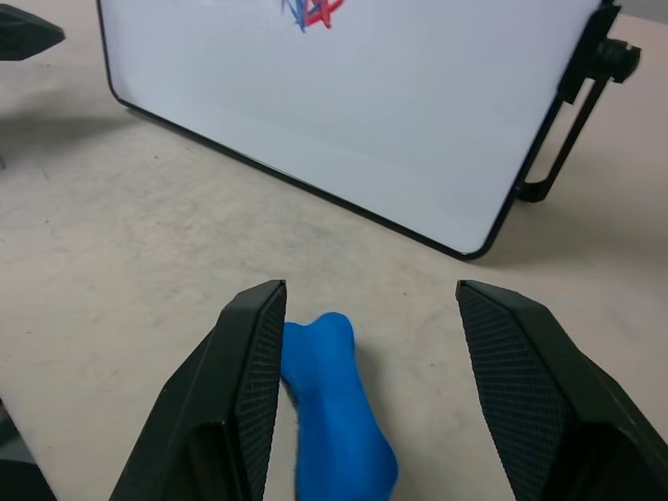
<question>Where along the depth axis is the spot at pixel 334,324, counting from the camera (centimetres)? Format: JSON</question>
<answer>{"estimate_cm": 17.2}</answer>
<question>Which is nearer to us in this shot, the blue eraser at pixel 336,412 or the spot at pixel 52,99? Format: JSON</question>
<answer>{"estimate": "blue eraser at pixel 336,412"}</answer>
<question>Camera distance of the spot at pixel 209,199 (centimetres)? Format: JSON</question>
<answer>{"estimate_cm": 25.1}</answer>
<question>How long would a straight line from the blue eraser at pixel 336,412 to the spot at pixel 199,159 be (centimetres)? Format: JSON</question>
<answer>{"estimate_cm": 19.8}</answer>
<question>Given the spot at pixel 321,377 and the spot at pixel 353,61, return the one closer to the camera. Format: JSON</question>
<answer>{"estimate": "spot at pixel 321,377"}</answer>
<question>What depth does the camera see the spot at pixel 213,399 at (centimetres)? Format: JSON</question>
<answer>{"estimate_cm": 6.1}</answer>
